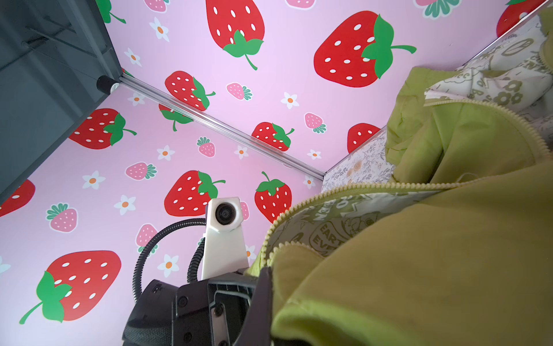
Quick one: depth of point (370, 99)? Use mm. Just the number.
555
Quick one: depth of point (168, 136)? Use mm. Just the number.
794
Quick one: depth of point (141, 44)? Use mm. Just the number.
675
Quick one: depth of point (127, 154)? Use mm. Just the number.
722
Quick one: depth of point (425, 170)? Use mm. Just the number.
280
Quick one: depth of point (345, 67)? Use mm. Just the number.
508
